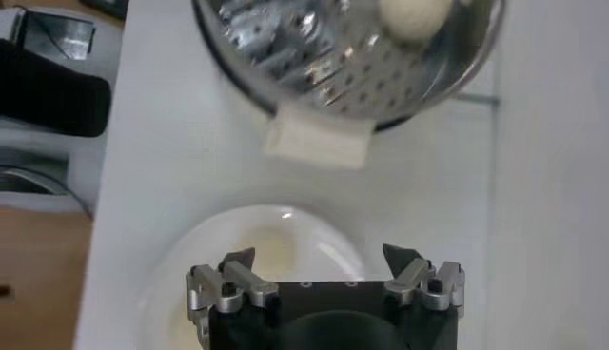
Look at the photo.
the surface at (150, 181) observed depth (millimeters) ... 417
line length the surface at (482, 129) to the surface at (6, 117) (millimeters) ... 991
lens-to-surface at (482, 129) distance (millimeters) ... 523
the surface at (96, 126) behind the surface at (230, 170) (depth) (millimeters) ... 429
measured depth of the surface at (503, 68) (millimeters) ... 529
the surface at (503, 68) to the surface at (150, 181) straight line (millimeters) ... 587
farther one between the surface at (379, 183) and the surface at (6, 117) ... surface at (6, 117)
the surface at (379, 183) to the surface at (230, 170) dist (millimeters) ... 222
